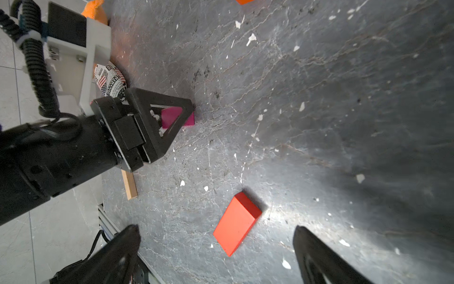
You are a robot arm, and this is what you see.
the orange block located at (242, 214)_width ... 30 mm
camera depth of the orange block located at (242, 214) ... 159 mm
